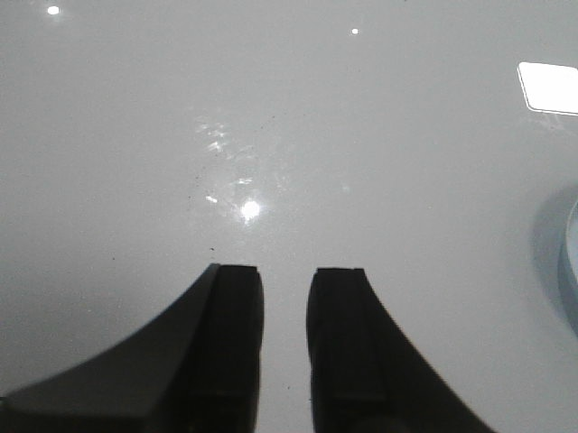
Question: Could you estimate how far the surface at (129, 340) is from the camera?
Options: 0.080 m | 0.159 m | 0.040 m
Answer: 0.080 m

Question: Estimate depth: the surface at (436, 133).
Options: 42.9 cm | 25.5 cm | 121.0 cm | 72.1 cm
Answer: 42.9 cm

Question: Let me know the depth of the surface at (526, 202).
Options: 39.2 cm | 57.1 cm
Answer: 39.2 cm

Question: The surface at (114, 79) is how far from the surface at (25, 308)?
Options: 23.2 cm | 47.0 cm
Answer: 23.2 cm

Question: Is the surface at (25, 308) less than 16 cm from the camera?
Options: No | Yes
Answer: No

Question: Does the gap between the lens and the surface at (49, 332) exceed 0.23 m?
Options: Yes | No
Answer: Yes

